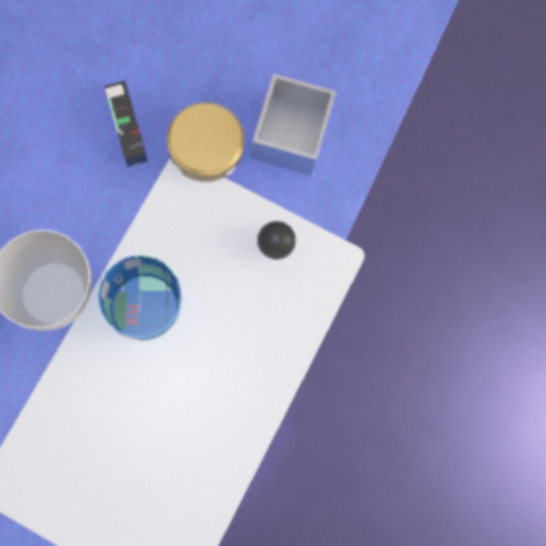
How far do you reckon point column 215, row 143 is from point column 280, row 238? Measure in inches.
Roughly 5.0 inches.
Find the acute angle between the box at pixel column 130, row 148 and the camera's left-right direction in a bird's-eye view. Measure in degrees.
Roughly 73°.
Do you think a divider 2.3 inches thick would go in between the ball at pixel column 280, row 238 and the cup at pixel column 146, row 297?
Yes.
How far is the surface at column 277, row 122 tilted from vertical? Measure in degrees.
Roughly 89°.
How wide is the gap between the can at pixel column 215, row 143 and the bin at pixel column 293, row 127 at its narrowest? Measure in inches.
Roughly 0.4 inches.
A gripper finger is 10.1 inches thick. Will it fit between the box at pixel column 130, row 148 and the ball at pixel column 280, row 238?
No.
